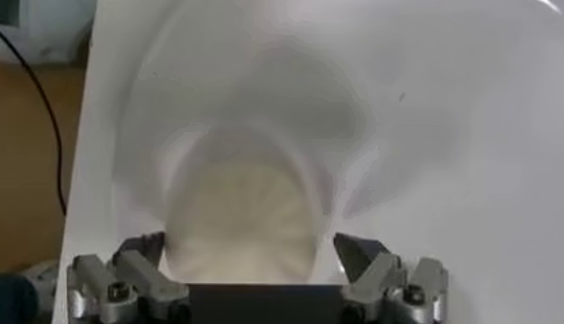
**Find which of the point at (440, 283) and the point at (143, 320) lies farther from the camera. Answer in a sentence.**
Of the two, the point at (440, 283) and the point at (143, 320), the farther is the point at (440, 283).

**Depth of the point at (29, 158) from the viewer? Answer in a sentence.**
Measured from the camera, the point at (29, 158) is 977 millimeters away.

**What is the distance between the point at (510, 236) and the point at (29, 158), measured point to point? Answer in a sentence.**
The point at (29, 158) lies at a distance from the point at (510, 236) of about 1004 millimeters.

